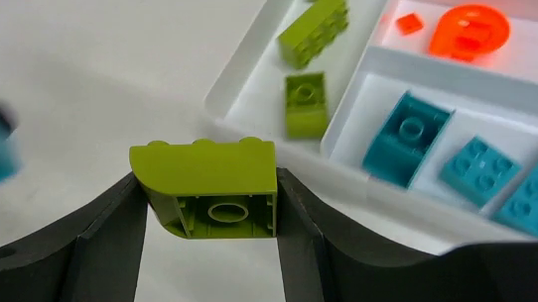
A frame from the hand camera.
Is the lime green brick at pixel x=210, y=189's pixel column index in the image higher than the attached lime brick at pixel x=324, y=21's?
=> No.
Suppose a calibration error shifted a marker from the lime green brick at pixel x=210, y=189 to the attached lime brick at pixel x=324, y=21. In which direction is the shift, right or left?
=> Right.
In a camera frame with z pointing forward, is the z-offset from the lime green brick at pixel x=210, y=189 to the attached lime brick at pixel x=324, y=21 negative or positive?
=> Positive.
